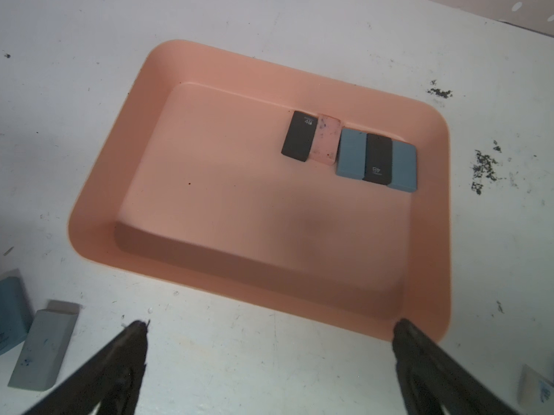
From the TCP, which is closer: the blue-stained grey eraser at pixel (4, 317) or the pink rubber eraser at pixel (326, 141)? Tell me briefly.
Closest is the pink rubber eraser.
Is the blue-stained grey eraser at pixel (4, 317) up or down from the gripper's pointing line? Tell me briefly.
Go down.
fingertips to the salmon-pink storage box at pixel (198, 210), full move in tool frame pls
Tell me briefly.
It's 0.065m to the left, 0.022m down and 0.125m forward.
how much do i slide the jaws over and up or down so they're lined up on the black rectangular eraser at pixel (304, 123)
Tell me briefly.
Jog 0.030m to the right and 0.036m up.
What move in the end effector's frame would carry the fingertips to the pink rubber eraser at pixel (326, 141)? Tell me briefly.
Move the gripper 0.050m to the right, 0.023m up and 0.169m forward.
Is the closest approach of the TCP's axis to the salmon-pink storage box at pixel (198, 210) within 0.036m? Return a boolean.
False
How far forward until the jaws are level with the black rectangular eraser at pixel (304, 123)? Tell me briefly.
Approx. 0.181m.
